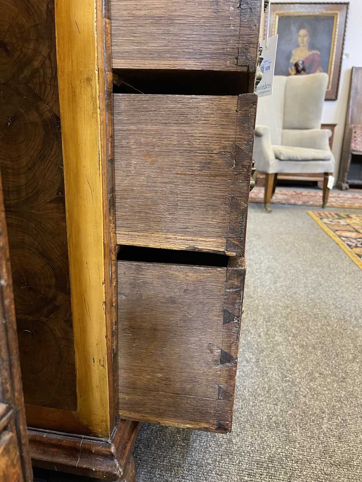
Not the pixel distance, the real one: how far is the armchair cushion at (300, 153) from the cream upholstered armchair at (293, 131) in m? About 0.6 meters apart.
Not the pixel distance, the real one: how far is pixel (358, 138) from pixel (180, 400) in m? About 3.9 meters apart.
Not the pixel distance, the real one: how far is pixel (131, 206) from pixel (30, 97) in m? About 0.4 meters apart.
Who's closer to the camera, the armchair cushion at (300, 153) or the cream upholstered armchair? That would be the armchair cushion.
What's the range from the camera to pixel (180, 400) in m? 1.6 meters or so.
